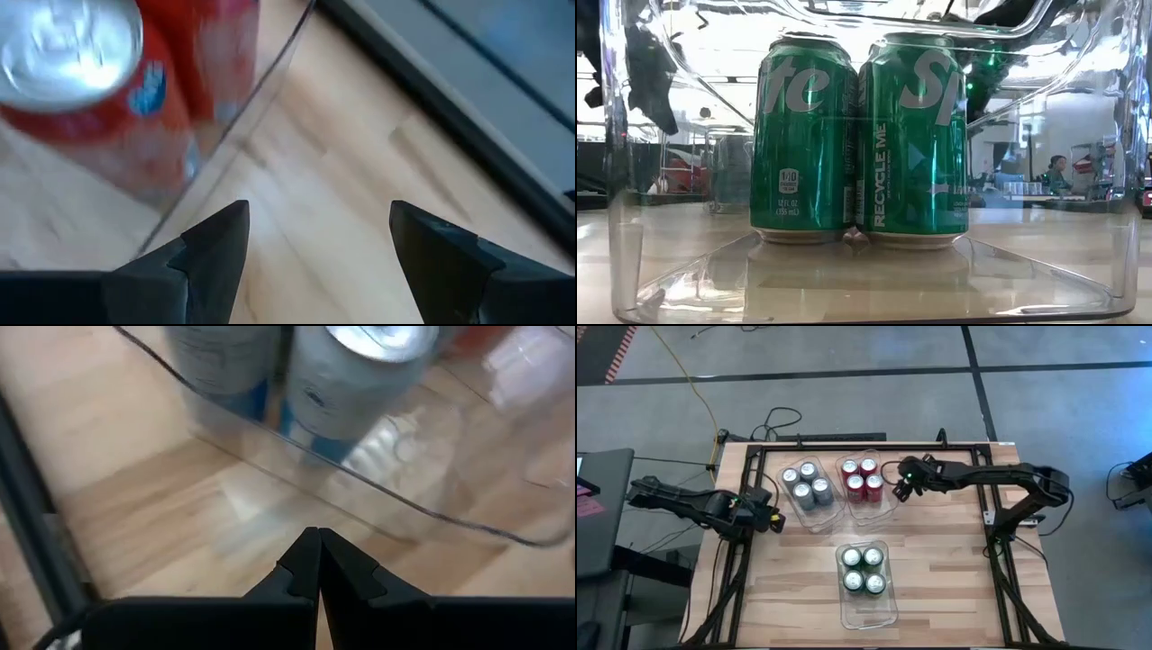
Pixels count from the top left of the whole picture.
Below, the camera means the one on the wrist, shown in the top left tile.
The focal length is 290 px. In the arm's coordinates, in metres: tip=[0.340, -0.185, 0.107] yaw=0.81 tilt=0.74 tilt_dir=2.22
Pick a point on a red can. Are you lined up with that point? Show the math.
Red can: at (76, 85)
Where the gripper would land if it went straight down: (282, 243)
Error right in the image ≈ -0.083 m
Error up in the image ≈ 0.035 m
Image right, in the arm's axes = (cos(yaw), sin(yaw)) = (cos(0.81), sin(0.81)) = (0.689, 0.724)
Image up, in the arm's axes = (-sin(yaw), cos(yaw)) = (-0.724, 0.689)
Move = error right × image right + error up × image up = -0.083 × (0.689, 0.724) + 0.035 × (-0.724, 0.689) = (-0.083, -0.036) m
Goal = tip + move = (0.340, -0.185) + (-0.083, -0.036) = (0.257, -0.221) m
Distance to move = √((-0.083)² + (-0.036)²) = 0.090 m
Lined up (within 0.02 m)? 0.090 ≥ 0.02, so no
